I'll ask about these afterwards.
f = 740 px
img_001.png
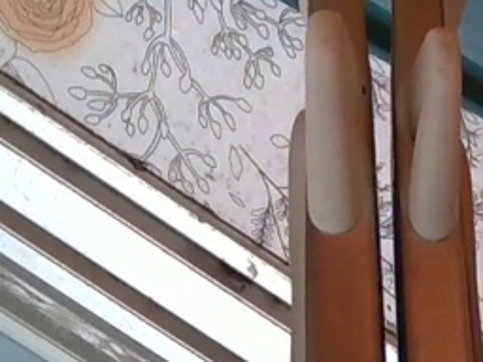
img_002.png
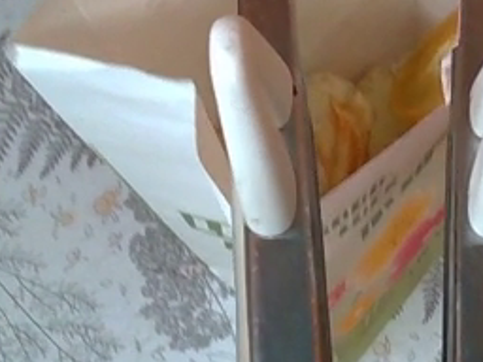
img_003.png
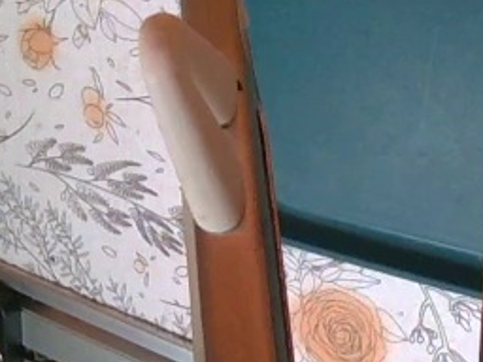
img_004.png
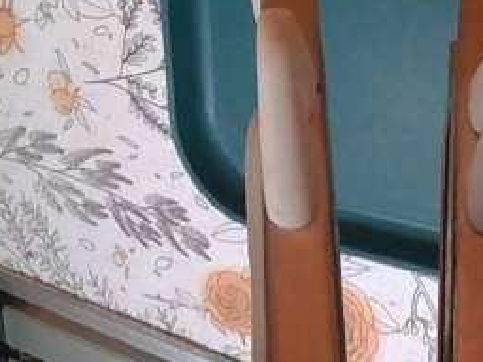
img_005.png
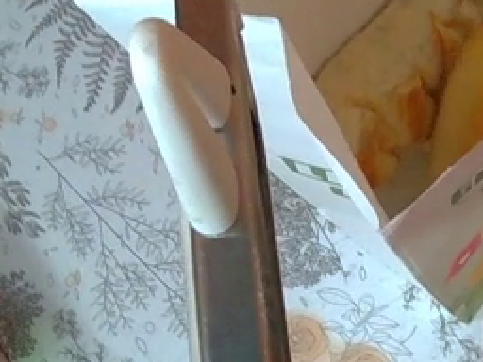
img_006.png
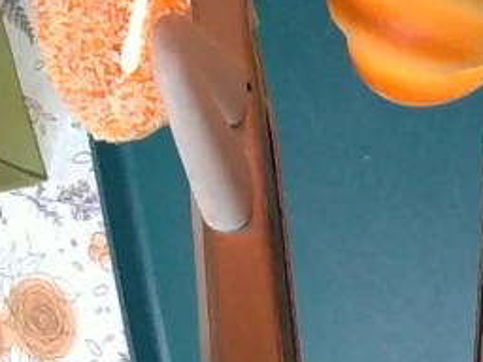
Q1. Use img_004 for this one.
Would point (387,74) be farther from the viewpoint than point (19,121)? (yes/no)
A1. no

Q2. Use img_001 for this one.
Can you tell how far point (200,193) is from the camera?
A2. Depth: 25.0 cm.

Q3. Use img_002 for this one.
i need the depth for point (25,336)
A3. Looks like 47.8 cm.

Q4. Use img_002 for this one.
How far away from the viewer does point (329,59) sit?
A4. It's roughly 41.2 cm from the lens.

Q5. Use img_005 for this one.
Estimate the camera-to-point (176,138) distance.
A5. About 7.6 cm.

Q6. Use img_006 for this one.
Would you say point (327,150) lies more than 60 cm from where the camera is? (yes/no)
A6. no

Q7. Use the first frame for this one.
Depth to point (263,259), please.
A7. Close to 24.9 cm.

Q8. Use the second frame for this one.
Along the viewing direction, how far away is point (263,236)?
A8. Maybe 8.2 cm.

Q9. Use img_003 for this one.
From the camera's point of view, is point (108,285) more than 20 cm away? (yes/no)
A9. yes

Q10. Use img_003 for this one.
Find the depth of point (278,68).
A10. Its depth is about 26.1 cm.

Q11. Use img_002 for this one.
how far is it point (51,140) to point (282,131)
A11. About 46.4 cm, straight-line.

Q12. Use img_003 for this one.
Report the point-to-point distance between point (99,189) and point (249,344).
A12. Best guess: 26.0 cm.

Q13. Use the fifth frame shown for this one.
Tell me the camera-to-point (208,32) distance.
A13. Its depth is about 8.7 cm.

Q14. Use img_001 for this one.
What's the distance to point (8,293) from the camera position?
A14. That's 28.5 cm.

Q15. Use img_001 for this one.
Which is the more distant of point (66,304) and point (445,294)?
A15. Looks like point (66,304).

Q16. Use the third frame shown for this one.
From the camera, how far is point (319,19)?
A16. Approximately 24.6 cm.

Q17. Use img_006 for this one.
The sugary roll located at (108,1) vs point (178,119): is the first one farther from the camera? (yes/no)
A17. yes

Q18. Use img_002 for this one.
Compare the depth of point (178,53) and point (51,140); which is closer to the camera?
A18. Point (178,53) is closer.

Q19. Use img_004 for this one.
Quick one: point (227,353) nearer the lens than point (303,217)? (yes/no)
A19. no

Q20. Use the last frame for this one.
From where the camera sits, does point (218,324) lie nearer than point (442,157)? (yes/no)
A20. yes

